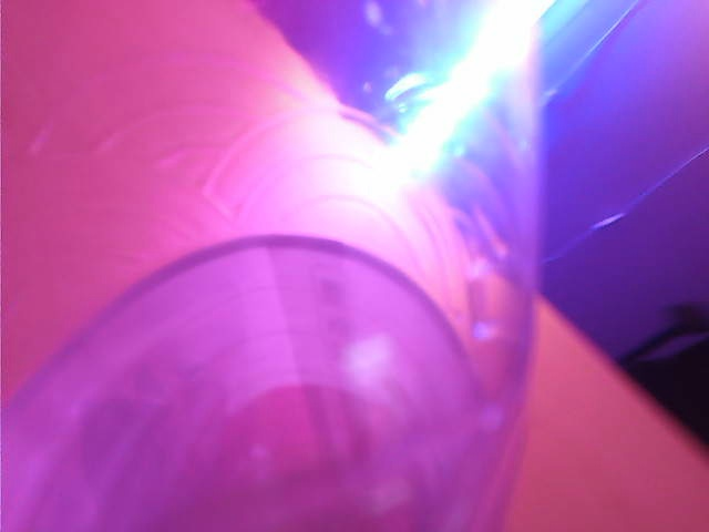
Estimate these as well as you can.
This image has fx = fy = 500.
How far into the scene is the spot at pixel x=616, y=263, counting from the camera in meters?
1.75 meters.
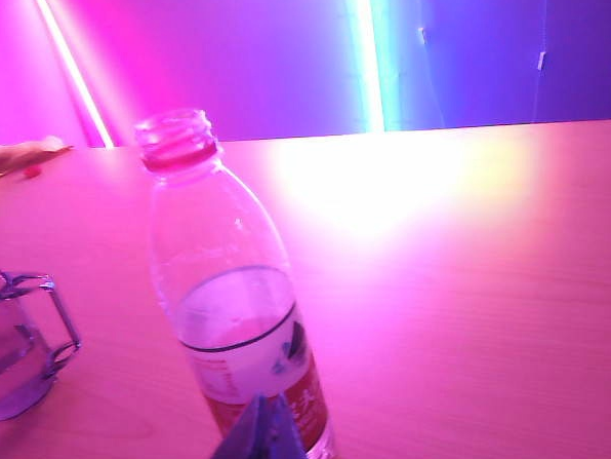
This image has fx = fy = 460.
How far into the scene is the spot at pixel x=204, y=11, counting from the camera in meters?
2.03 meters.
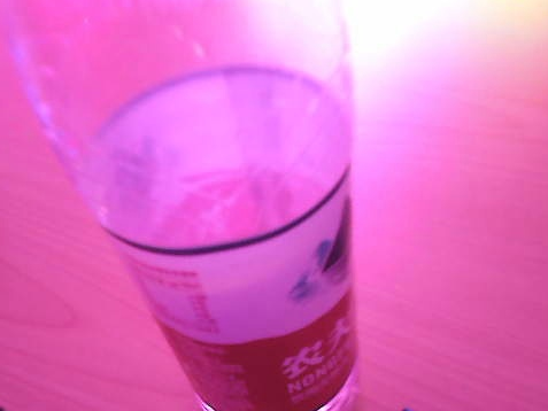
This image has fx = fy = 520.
How far into the scene is the spot at pixel x=359, y=64, counting from the camera in meters?
0.38 meters.
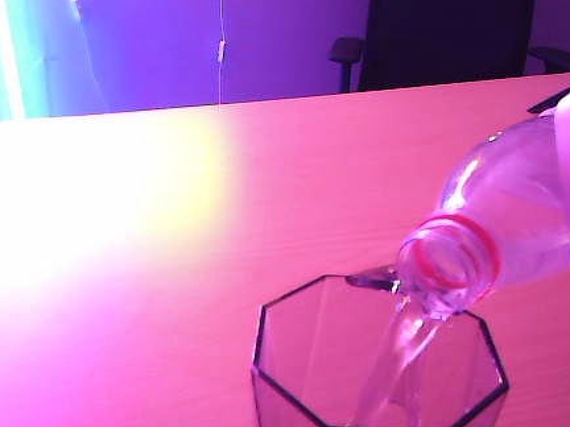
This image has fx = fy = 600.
How far into the scene is the spot at pixel x=213, y=127, counting from the camera in meters?
0.69 meters.
